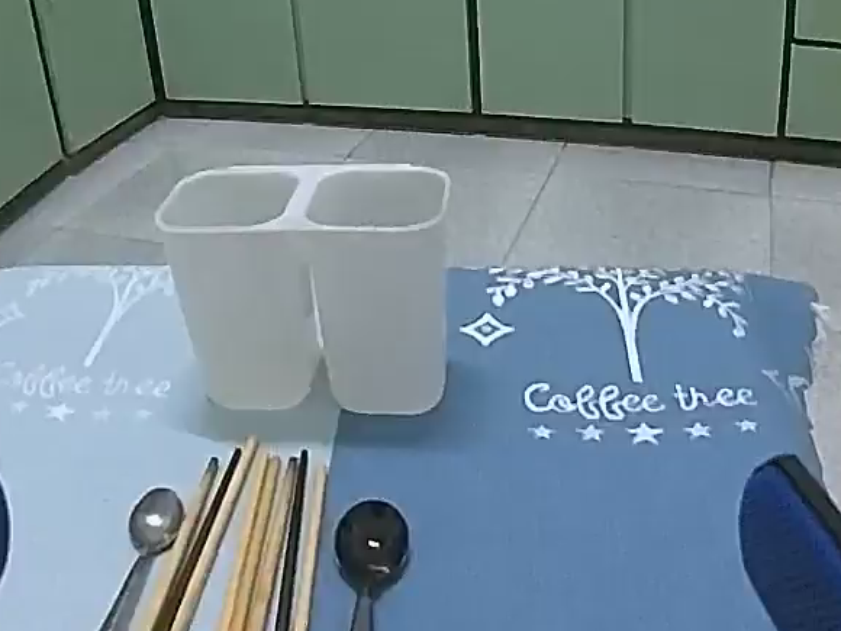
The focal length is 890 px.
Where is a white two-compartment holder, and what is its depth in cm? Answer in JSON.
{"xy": [296, 264], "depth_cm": 45.6}
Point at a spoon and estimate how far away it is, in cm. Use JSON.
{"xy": [158, 514], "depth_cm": 42.6}
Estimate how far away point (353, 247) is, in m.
0.438
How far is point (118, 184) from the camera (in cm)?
212.9
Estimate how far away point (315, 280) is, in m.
0.458
